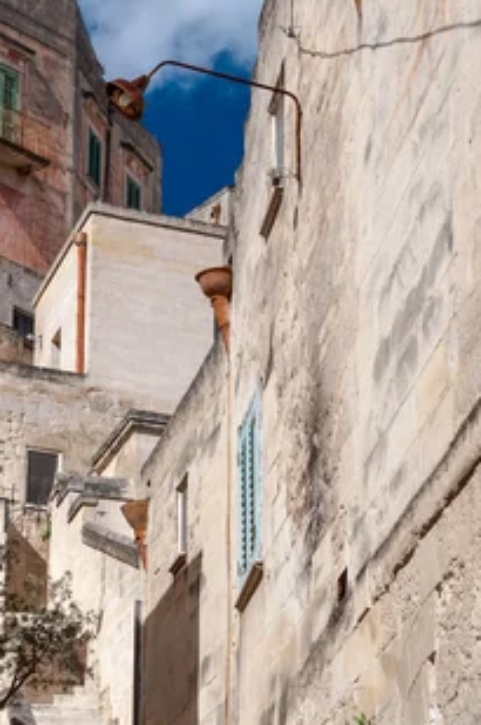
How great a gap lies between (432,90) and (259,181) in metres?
5.12

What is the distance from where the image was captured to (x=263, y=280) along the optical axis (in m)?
13.2

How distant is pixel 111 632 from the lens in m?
21.6

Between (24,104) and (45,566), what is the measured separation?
55.3 feet

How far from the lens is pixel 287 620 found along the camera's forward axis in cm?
1120

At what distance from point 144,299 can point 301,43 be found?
23487mm

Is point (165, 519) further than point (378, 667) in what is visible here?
Yes

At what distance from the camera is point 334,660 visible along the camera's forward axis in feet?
30.9

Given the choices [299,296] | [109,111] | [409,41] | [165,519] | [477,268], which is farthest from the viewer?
[109,111]

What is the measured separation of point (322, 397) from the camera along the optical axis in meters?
10.7

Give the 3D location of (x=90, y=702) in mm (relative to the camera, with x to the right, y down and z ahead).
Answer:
(-1962, 4444, 22977)

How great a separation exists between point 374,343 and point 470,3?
205 cm

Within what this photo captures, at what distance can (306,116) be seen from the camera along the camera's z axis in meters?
11.8

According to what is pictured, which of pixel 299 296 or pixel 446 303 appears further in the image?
pixel 299 296

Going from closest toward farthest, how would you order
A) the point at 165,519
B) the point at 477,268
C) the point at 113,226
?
the point at 477,268, the point at 165,519, the point at 113,226

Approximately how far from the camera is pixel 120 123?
4880 centimetres

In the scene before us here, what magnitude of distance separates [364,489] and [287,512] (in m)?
2.29

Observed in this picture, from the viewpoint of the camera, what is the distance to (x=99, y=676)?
22.4 metres

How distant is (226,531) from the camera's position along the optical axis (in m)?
14.0

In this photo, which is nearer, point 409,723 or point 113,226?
point 409,723

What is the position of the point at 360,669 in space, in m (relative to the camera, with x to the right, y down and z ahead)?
(0.59, 1.52, 8.75)

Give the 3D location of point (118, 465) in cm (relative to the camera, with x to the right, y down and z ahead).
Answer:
(-187, 158, 2709)

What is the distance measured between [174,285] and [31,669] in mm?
15148
